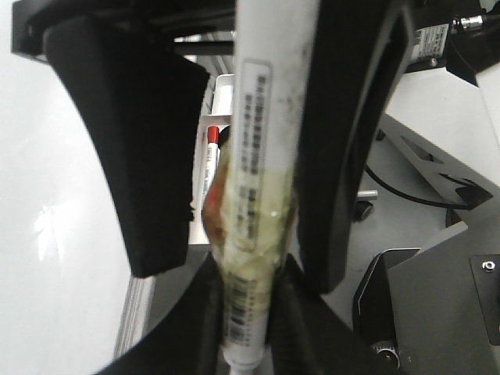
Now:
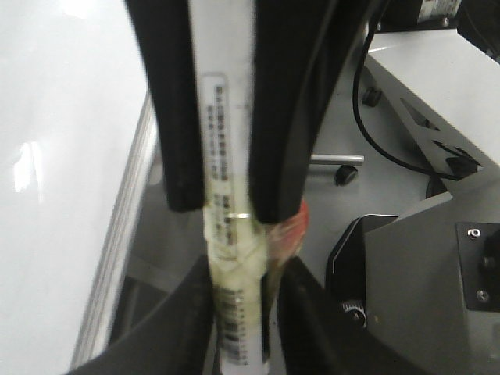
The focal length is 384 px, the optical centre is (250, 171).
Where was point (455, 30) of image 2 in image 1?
[444, 68]
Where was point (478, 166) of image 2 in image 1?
[489, 195]
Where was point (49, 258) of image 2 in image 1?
[71, 324]
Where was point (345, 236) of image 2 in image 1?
[368, 274]
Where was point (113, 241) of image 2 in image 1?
[131, 301]
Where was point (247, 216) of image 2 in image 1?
moved
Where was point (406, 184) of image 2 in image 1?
[424, 215]
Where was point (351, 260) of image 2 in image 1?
[376, 299]
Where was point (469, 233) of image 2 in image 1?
[484, 266]
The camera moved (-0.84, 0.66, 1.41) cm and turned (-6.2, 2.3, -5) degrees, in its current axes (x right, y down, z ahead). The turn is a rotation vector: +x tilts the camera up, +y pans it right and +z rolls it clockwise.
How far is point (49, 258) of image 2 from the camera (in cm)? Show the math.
In image 1: (71, 324)
Lens distortion: small
Corrected for the turn = (71, 324) rotated by (6.2, -2.3, 5) degrees = (48, 264)
Disparity in y = 264 - 258 = 6 px, too small to triangulate
Depth by eye ≈ 25.2 cm
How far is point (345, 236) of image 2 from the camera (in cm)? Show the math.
In image 1: (368, 274)
Lens distortion: small
Corrected for the turn = (368, 274) rotated by (6.2, -2.3, 5) degrees = (341, 239)
Disparity in x = 341 - 345 = -4 px, too small to triangulate
Depth by eye ≈ 103.9 cm
